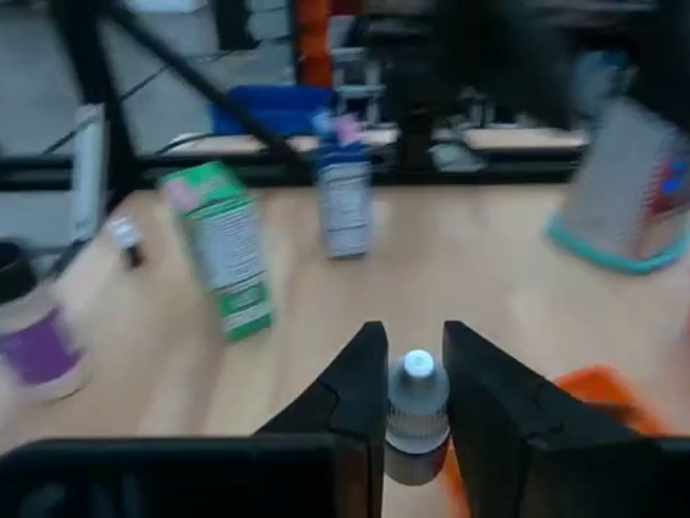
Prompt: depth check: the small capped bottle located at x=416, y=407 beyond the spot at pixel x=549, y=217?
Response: no

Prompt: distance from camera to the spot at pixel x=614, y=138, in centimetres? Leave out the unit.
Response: 39.6

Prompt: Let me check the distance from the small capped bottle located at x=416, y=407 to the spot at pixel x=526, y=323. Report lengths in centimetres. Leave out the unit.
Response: 31.8

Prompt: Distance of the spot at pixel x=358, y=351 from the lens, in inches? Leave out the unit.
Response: 3.5

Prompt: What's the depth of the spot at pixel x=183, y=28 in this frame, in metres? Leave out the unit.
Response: 4.349

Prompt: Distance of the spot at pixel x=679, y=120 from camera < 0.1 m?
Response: no

